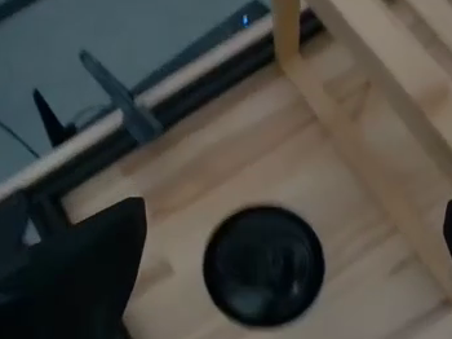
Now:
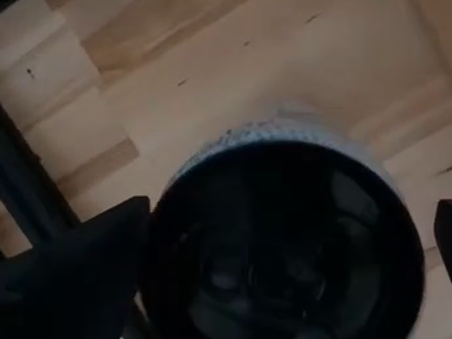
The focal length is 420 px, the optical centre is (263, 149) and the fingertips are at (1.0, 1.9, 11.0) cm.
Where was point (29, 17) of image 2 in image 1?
[109, 181]
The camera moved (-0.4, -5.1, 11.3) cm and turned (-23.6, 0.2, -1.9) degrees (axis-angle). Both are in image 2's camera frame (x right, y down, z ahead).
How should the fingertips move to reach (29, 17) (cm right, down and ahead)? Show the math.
In image 1: (109, 181)
Lens distortion: small
Corrected for the turn = (109, 181) rotated by (23.6, -0.2, 1.9) degrees = (100, -3)
Disparity in x = 100 − 29 = 71 px
Pixels from centre = 100 − 263 = -163 px
Depth = (focal length × move right − pixels from centre × move ahead) / disparity = (420 × (-0.4) − (-163) × 11.3) / 71 = (-168 − (-1841.9)) / 71 = 1673.9 / 71 = 23.6 cm
Right of the camera ≈ -13.4 cm
Down from the camera ≈ -7.5 cm
Offset = (right, down, depth) − fingertips = (-13.4, -7.5, 23.6) − (1.0, 1.9, 11.0) = (-14.4, -9.4, 12.6) cm
Between the fingers? no
